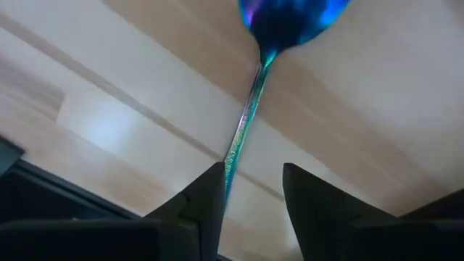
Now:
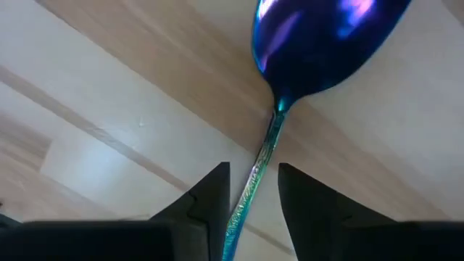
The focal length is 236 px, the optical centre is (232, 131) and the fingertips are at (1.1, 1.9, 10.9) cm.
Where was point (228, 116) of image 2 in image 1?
[219, 69]
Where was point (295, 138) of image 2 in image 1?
[279, 88]
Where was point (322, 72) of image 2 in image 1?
[301, 26]
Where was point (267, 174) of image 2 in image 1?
[255, 122]
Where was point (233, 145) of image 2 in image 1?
[224, 95]
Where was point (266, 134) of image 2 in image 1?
[252, 85]
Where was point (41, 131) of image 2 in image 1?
[55, 84]
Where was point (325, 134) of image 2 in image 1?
[306, 85]
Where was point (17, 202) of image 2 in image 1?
[38, 151]
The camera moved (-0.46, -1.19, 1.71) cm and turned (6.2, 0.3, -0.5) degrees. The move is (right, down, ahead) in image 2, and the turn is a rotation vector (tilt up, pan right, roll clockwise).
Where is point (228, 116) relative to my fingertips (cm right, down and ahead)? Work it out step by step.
Match in image 1: (219, 69)
Lens distortion: small
Without the rotation = (219, 69) rotated by (-6.2, -0.3, 0.5) degrees = (218, 96)
Shift in y = 96 - 116 = -20 px
Pixels from centre = 96 - 131 = -35 px
Depth = (focal length * move down - pixels from centre * move ahead) / shift = (236 * (-1.19) - (-35) * 1.71) / (-20) = (-280.84 - (-59.85)) / (-20) = -220.99 / (-20) = 11.0 cm
Right of the camera = (x - centre x) * depth / focal length = (228 - 232) * 11.0 / 236 = -0.2 cm
Down from the camera = (y - centre y) * depth / focal length = (116 - 131) * 11.0 / 236 = -0.7 cm
Offset = (right, down, depth) - fingertips = (-0.2, -0.7, 11.0) - (1.1, 1.9, 10.9) = (-1.3, -2.6, 0.1) cm
If I closed now, would that point be between the fingertips? no
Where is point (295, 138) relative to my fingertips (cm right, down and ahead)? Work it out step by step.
Match in image 1: (279, 88)
Lens distortion: small
Without the rotation = (279, 88) rotated by (-6.2, -0.3, 0.5) degrees = (277, 114)
Shift in y = 114 - 138 = -24 px
Pixels from centre = 114 - 131 = -17 px
Depth = (focal length * move down - pixels from centre * move ahead) / shift = (236 * (-1.19) - (-17) * 1.71) / (-24) = (-280.84 - (-29.07)) / (-24) = -251.77 / (-24) = 10.5 cm
Right of the camera = (x - centre x) * depth / focal length = (295 - 232) * 10.5 / 236 = 2.8 cm
Down from the camera = (y - centre y) * depth / focal length = (138 - 131) * 10.5 / 236 = 0.3 cm
Offset = (right, down, depth) - fingertips = (2.8, 0.3, 10.5) - (1.1, 1.9, 10.9) = (1.7, -1.6, -0.4) cm
If I closed now, would that point be between the fingertips? maybe
